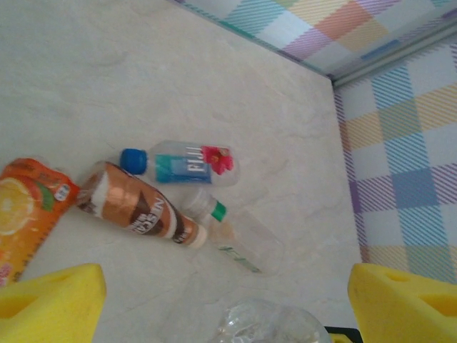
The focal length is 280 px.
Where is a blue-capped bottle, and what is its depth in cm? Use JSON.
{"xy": [172, 162], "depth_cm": 33.7}
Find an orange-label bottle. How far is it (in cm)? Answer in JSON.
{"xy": [37, 193], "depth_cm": 23.5}
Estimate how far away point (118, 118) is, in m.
0.36
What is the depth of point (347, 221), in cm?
67.2
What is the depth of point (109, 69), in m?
0.36
